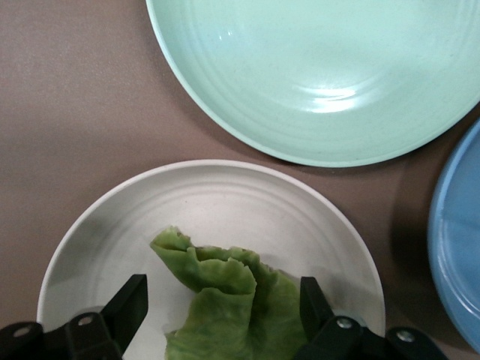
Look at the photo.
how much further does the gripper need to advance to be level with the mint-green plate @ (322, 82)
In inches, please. 0.4
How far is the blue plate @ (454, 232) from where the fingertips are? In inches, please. 5.4
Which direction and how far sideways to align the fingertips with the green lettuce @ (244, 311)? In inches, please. right: 0.4
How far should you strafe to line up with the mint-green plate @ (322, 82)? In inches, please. right: 2.2
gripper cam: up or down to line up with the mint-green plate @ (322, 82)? up
